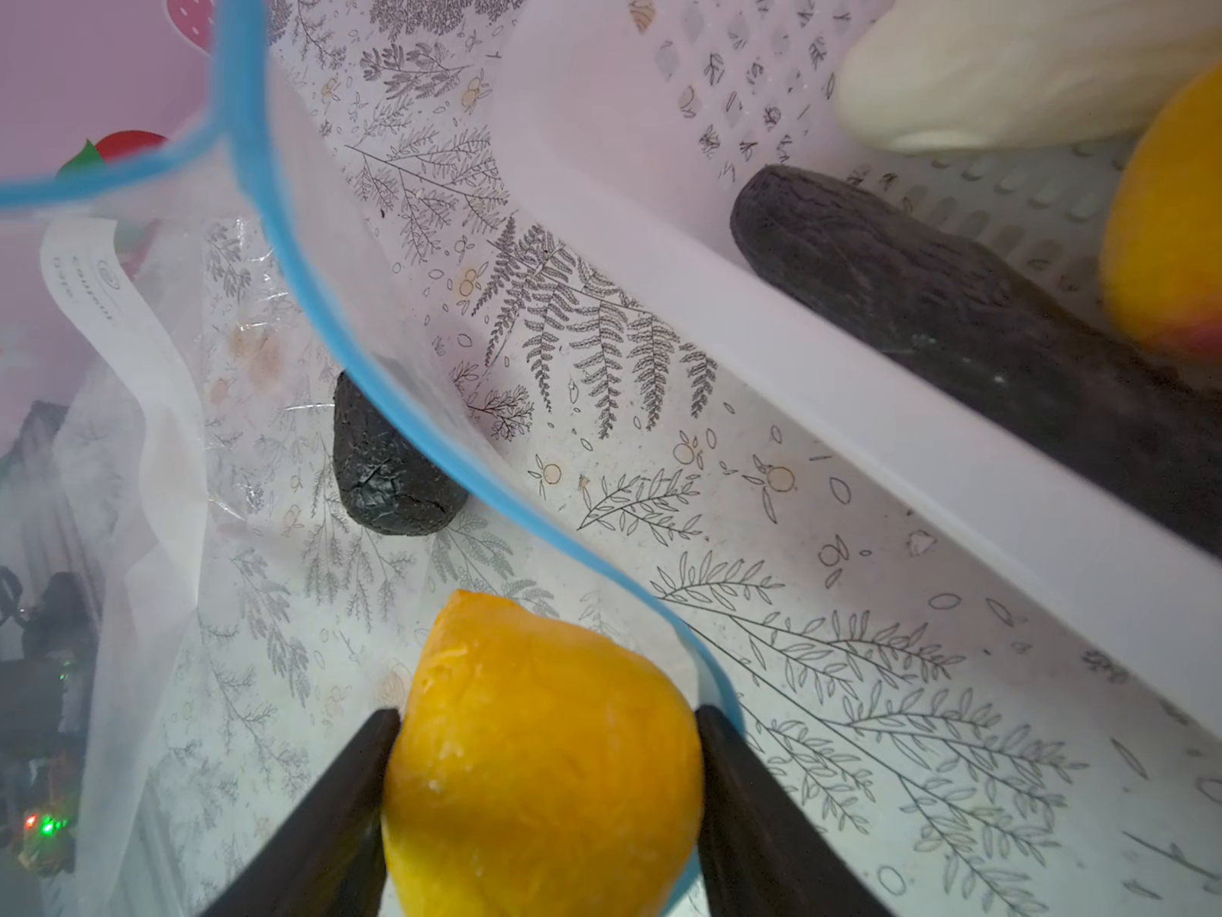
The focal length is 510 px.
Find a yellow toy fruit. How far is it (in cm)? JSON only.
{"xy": [541, 813], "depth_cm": 6.8}
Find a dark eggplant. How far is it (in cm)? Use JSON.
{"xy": [913, 288], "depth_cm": 13.0}
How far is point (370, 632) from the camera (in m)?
0.252
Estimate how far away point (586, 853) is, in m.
0.067
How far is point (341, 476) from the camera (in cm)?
21.4
